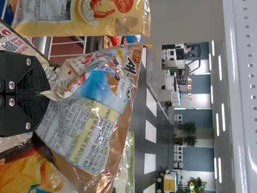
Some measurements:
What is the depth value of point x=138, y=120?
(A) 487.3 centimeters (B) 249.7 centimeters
(A) 487.3 centimeters
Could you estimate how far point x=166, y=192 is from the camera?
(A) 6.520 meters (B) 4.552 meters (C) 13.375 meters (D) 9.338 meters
(A) 6.520 meters
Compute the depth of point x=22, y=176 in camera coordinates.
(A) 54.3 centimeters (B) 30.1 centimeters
(B) 30.1 centimeters
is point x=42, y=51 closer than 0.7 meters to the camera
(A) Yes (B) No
(A) Yes
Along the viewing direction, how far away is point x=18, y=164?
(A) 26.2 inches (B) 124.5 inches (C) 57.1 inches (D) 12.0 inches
(D) 12.0 inches
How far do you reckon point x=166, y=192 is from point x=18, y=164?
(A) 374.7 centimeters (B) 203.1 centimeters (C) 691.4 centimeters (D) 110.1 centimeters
(C) 691.4 centimeters
